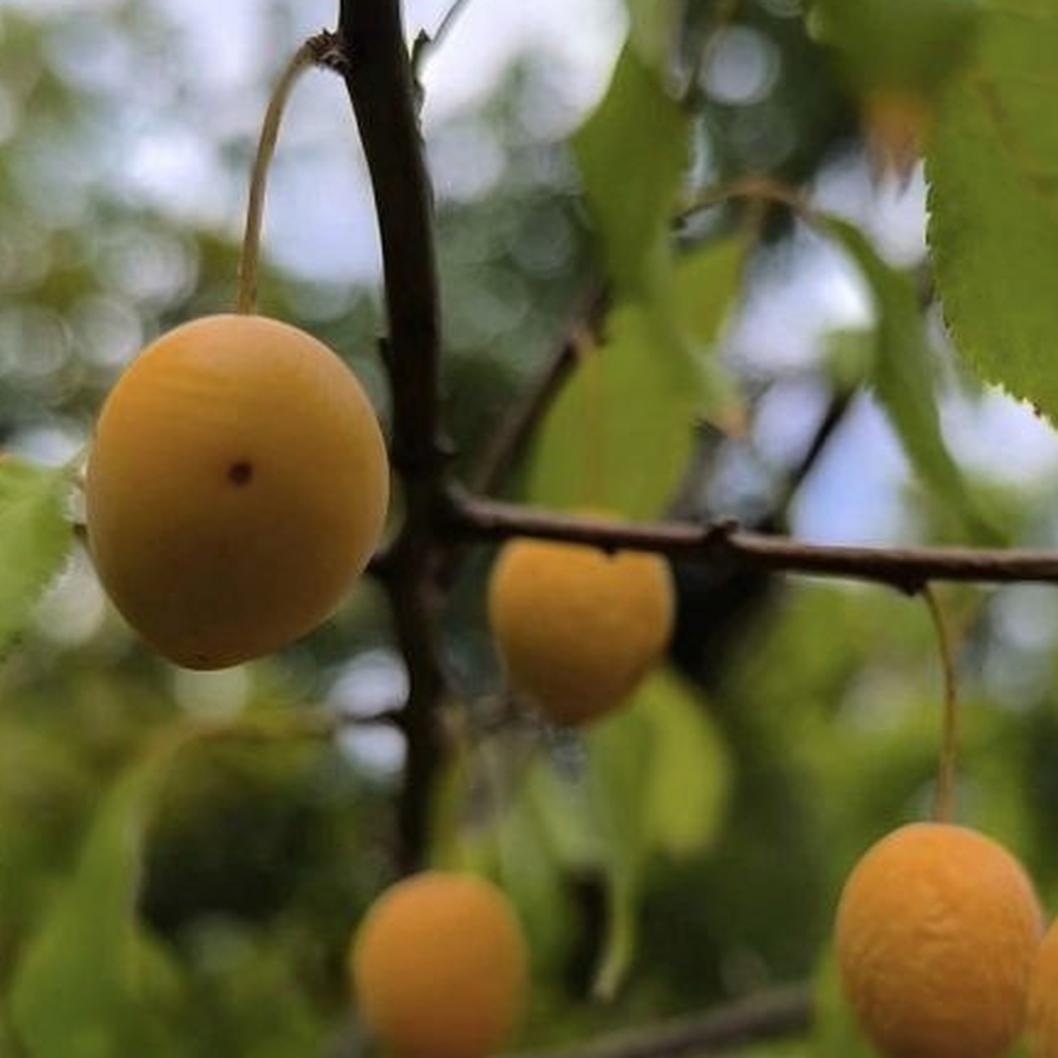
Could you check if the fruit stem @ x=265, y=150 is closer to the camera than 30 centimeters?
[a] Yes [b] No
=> a
